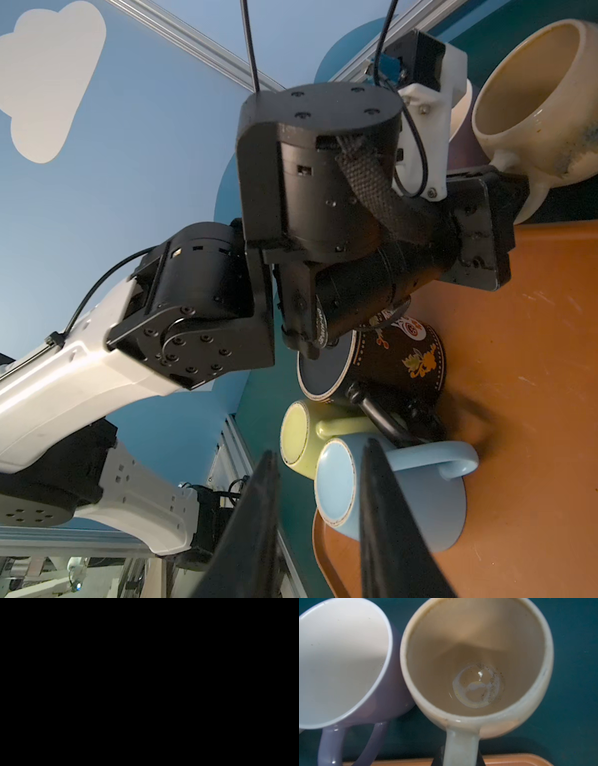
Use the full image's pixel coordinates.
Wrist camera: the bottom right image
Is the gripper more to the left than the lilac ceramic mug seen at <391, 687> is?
nope
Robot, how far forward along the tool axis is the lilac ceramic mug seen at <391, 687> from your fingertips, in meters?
0.013 meters
